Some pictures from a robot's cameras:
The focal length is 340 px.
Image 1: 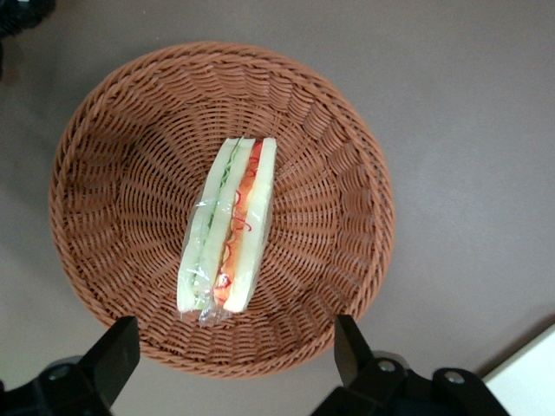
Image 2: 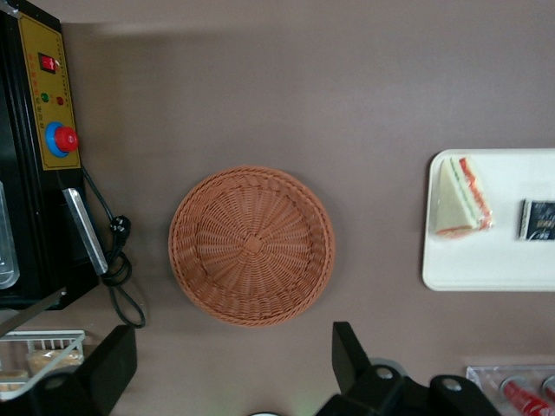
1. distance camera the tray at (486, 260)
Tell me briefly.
Close to 63.8 centimeters.
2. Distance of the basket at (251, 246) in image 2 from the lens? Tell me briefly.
Estimated at 63.1 centimeters.
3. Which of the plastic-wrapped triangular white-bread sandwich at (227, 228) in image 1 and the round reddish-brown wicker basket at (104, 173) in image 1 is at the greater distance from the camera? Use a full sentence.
The round reddish-brown wicker basket is the more distant one.
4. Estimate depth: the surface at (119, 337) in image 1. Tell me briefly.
Its depth is about 12.7 centimeters.
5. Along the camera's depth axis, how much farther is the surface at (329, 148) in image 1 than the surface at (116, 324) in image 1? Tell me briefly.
Roughly 15.8 centimeters farther from the camera.
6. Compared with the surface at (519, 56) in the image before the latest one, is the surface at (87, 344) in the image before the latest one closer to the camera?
No
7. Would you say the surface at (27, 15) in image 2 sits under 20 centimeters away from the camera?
No
